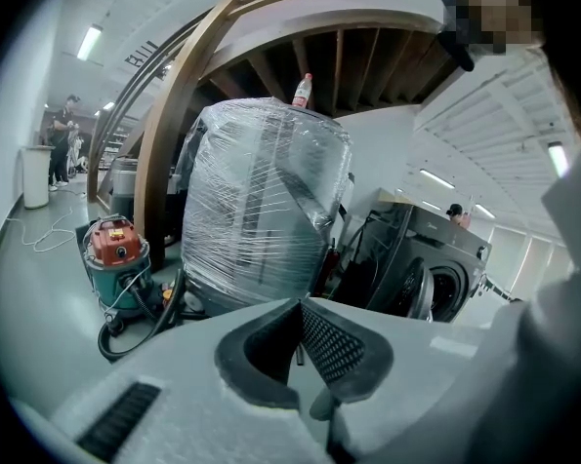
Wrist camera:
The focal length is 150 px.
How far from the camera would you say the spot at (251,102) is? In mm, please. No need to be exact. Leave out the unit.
430
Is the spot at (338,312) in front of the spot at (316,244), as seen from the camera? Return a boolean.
True
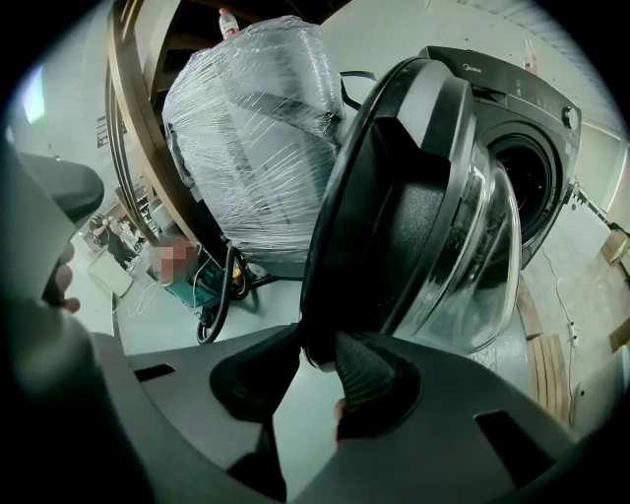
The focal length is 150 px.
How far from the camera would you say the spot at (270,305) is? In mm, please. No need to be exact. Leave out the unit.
749
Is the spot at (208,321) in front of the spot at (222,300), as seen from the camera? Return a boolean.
False
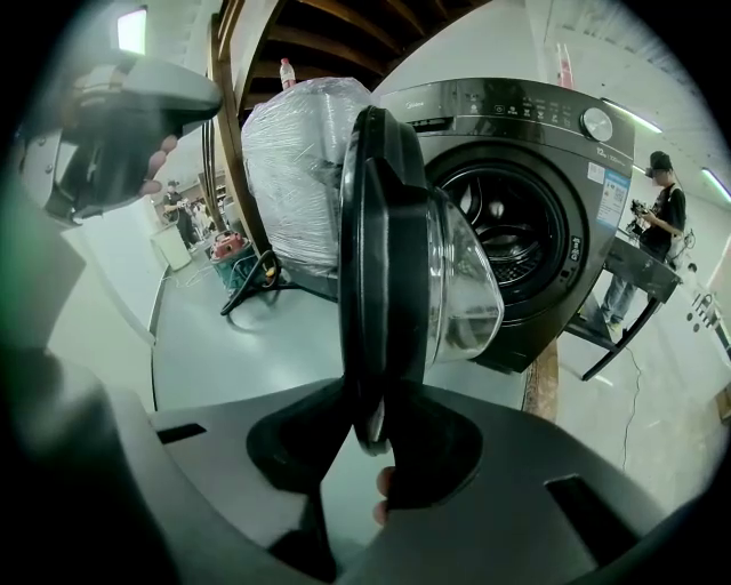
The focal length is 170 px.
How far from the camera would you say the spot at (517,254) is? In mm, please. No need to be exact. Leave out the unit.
662
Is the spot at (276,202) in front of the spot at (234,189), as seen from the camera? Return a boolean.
True
